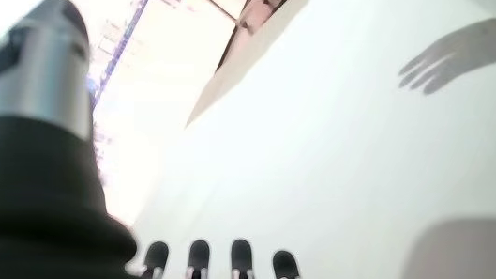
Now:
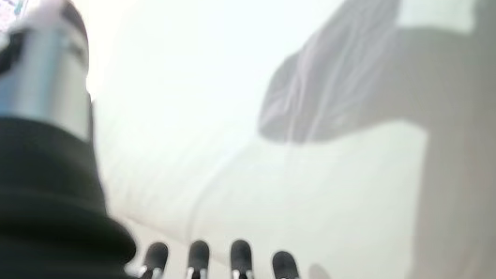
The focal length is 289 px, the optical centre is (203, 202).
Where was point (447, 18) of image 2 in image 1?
out of view
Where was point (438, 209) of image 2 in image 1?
out of view
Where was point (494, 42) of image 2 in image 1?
out of view
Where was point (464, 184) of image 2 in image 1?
out of view
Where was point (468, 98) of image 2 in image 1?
out of view
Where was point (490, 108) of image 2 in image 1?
out of view
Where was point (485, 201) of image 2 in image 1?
out of view
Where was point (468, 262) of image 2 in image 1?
out of view
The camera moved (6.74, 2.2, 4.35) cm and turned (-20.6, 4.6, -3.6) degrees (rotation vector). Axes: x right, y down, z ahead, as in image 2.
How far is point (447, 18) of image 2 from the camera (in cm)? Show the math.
In image 1: out of view, so can't triangulate
Depth by eye ≈ 22.0 cm
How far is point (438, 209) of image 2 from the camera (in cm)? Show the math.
In image 1: out of view, so can't triangulate
Depth by eye ≈ 20.6 cm
